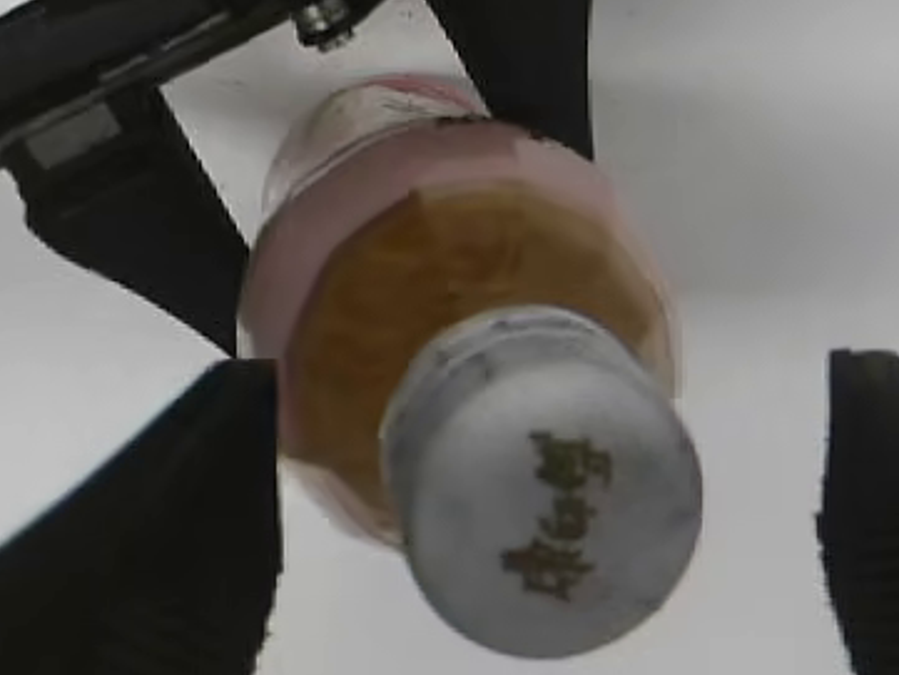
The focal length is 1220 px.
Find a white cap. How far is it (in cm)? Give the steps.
Location: (544, 469)
Opposite edges: (487, 313), (598, 647)
Apparent size = sqrt((598 - 487)^2 + (647 - 313)^2) = 352 px
True size ≈ 3.4 cm
Depth = focal length * true size / apparent size = 1220 * 3.4 / 352 = 11.8 cm
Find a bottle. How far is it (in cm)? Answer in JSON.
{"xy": [454, 300], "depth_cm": 14.6}
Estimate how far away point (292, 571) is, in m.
0.333
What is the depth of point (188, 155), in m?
0.200
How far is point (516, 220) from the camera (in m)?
0.153
